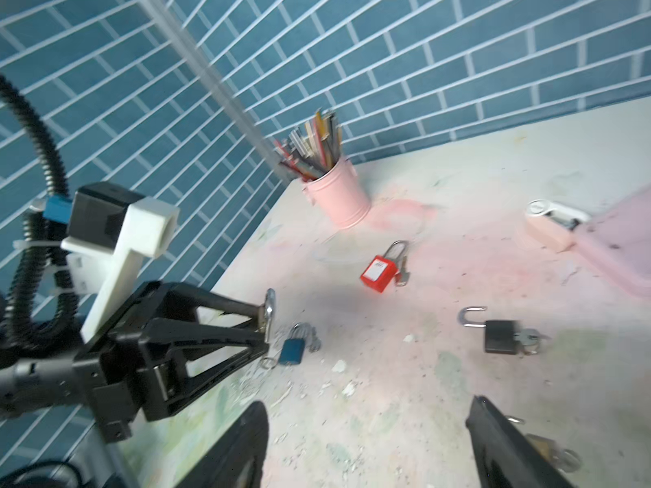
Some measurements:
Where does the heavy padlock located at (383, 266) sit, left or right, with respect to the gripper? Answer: Right
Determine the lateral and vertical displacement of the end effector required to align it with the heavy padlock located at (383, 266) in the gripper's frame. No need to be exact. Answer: 3 centimetres right, then 11 centimetres down
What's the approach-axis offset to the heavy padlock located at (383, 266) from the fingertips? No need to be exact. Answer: 30 centimetres
